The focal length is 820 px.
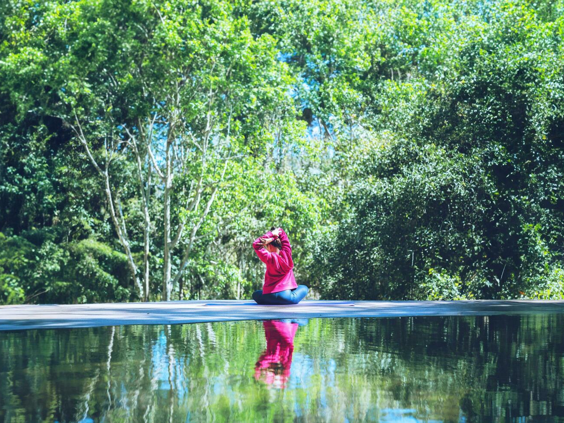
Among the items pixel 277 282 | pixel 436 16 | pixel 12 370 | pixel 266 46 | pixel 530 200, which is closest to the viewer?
pixel 12 370

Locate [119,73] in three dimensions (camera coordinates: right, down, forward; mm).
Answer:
(-4550, -3868, 23054)

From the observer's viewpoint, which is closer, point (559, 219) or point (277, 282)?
point (277, 282)

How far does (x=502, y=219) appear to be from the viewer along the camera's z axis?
59.6 ft

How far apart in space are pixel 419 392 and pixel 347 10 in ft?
86.2

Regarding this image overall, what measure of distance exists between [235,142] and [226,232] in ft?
12.7

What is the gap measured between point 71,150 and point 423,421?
2297cm

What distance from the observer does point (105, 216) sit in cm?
2591

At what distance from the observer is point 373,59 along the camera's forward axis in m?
30.8

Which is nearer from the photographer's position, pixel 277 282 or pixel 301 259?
pixel 277 282

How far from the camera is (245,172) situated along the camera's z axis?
941 inches

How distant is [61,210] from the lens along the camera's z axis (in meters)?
25.5

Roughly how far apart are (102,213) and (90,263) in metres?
2.07

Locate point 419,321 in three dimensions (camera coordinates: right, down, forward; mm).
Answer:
(1600, 1286, 9620)

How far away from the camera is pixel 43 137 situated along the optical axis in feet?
82.8

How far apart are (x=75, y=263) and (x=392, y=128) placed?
10.3 metres

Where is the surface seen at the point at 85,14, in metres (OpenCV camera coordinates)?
(-5.28, -5.29, 22.10)

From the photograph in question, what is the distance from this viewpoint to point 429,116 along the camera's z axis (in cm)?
2012

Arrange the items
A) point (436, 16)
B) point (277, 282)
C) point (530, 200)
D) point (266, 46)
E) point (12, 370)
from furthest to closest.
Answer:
point (436, 16)
point (266, 46)
point (530, 200)
point (277, 282)
point (12, 370)

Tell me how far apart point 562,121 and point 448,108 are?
9.13ft

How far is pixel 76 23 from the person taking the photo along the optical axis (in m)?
22.5

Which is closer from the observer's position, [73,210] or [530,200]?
[530,200]

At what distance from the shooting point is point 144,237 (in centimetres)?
2574
